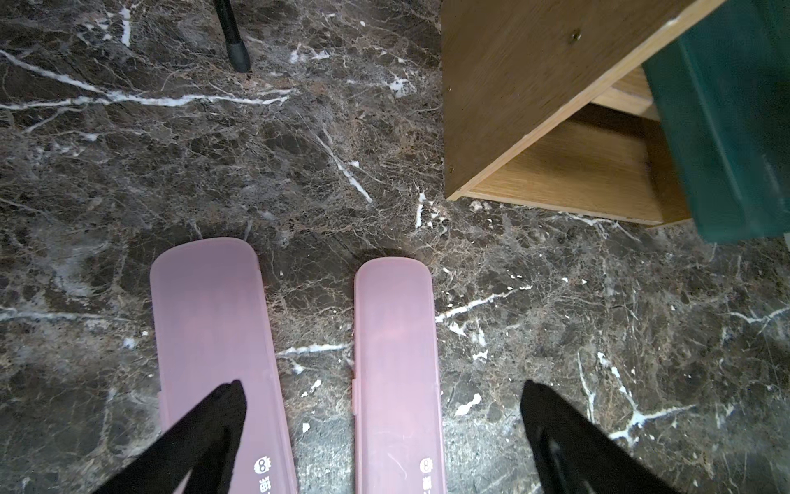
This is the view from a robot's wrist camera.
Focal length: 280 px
If I wanted my jaws lined up with the outer pink case seen at x=396, y=392, how far would I slide sideways, in millimeters?

right: 7 millimeters

Along the approach direction, how far is the outer pink case seen at x=396, y=392 past the fingertips, in millimeters?

92 millimeters

